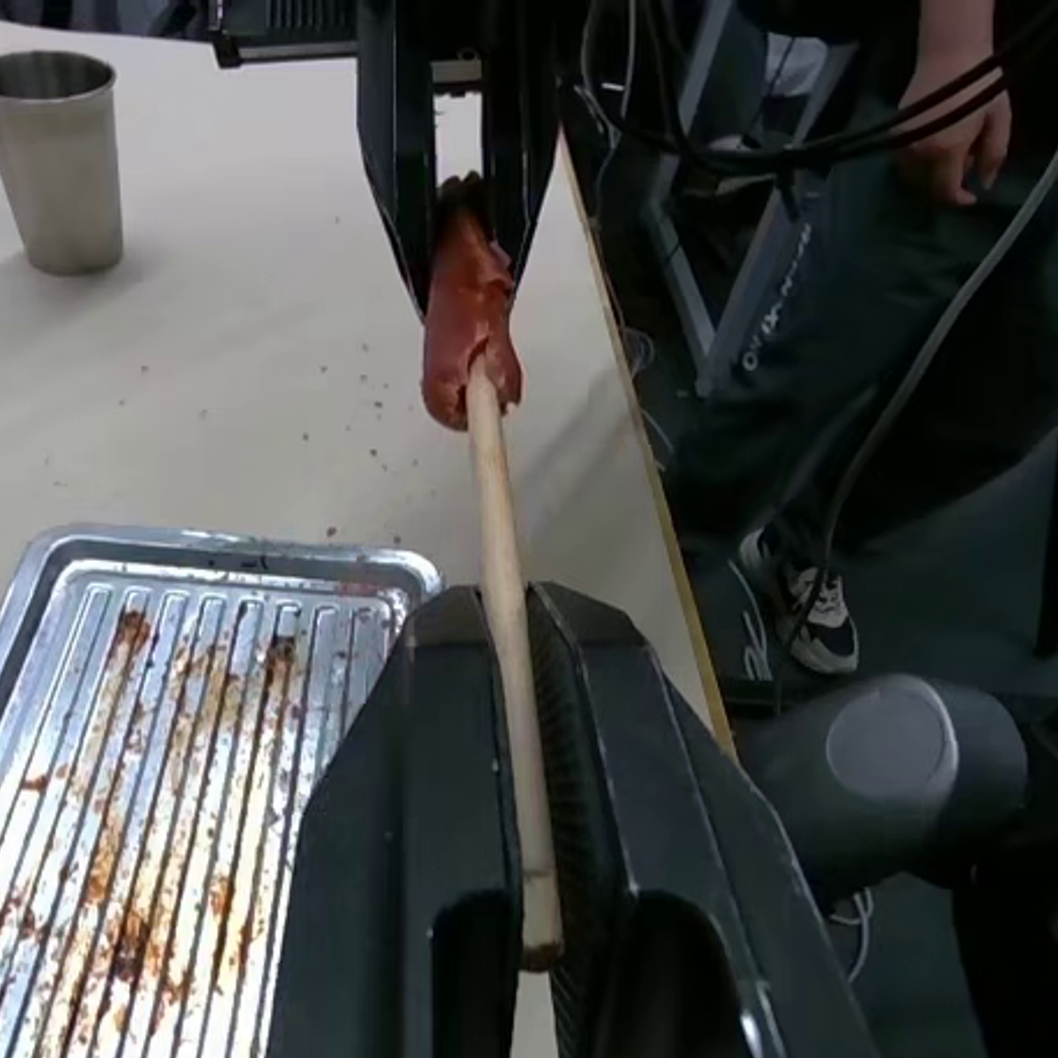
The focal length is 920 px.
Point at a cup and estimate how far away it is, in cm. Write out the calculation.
Location: (52, 158)
Edge pixels: (39, 53), (51, 275)
Size in the image = √((51 − 39)² + (275 − 53)²) = 222 px
Physical size ≈ 9.6 cm
Depth = focal length × physical size / size in the image = 920 × 9.6 / 222 = 39.8 cm
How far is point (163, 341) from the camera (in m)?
0.403
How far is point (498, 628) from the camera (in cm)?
9.1
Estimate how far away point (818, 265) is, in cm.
94.2
